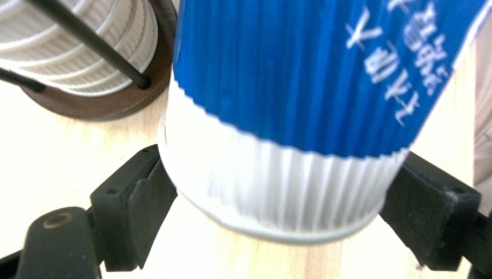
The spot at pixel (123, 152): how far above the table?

Its height is 0.0 centimetres.

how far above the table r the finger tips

I'd estimate 5.1 centimetres.

